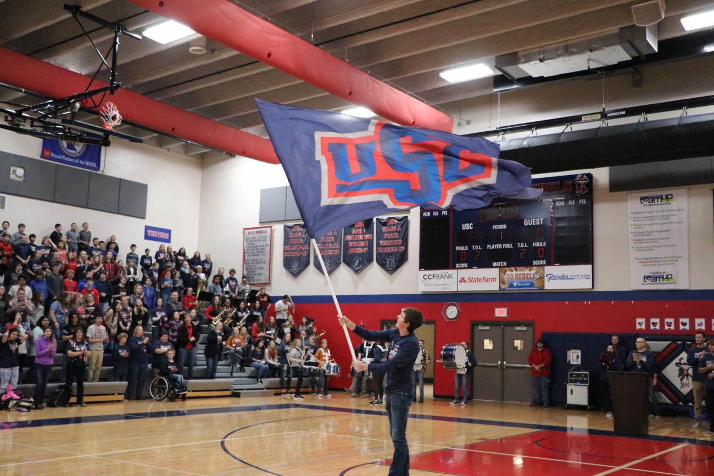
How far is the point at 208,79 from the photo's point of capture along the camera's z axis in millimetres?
19719

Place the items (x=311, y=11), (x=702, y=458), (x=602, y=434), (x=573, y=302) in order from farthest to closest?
(x=573, y=302)
(x=311, y=11)
(x=602, y=434)
(x=702, y=458)

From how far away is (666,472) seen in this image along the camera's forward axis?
8953 mm

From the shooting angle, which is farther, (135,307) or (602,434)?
(135,307)

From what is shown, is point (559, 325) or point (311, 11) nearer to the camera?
point (311, 11)

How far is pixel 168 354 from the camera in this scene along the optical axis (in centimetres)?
1706

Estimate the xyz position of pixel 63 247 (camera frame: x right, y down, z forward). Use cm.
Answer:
(-860, 29, 1964)

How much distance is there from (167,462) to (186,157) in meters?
20.1

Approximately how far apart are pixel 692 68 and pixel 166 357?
51.4 feet

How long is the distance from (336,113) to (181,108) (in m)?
15.1

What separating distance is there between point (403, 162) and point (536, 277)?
12.2m

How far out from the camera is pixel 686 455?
10.5 m

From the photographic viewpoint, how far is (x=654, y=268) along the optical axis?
18.0m

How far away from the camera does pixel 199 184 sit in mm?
27703

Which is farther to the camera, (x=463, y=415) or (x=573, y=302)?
(x=573, y=302)

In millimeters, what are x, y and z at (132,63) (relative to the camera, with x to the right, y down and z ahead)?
(-6409, -4961, 19109)

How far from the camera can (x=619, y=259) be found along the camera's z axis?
1853 cm

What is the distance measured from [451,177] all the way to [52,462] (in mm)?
6177

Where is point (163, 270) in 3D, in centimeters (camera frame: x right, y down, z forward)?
(-648, 110, 2244)

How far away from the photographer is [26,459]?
27.2ft

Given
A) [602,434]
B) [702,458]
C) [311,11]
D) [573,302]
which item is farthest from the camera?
[573,302]

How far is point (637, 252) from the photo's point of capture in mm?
18219

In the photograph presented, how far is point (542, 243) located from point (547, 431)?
739 cm
